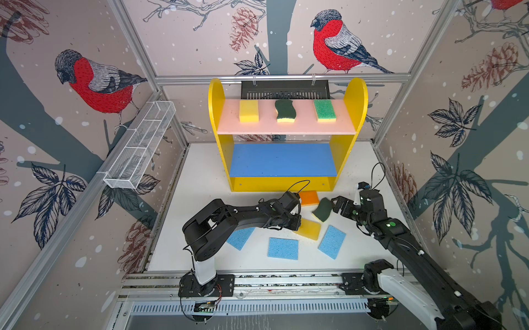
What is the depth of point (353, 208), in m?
0.721
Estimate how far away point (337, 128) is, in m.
0.711
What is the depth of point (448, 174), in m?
0.750
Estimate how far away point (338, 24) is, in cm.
81.3
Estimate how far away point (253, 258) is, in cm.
81.5
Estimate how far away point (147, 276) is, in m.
0.781
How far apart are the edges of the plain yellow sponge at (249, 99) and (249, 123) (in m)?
0.102
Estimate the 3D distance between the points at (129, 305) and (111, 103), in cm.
73.0
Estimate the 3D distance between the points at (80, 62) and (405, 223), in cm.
136.2
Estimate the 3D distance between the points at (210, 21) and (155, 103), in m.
0.425
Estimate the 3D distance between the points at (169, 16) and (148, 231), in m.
0.914
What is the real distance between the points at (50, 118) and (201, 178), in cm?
61.7
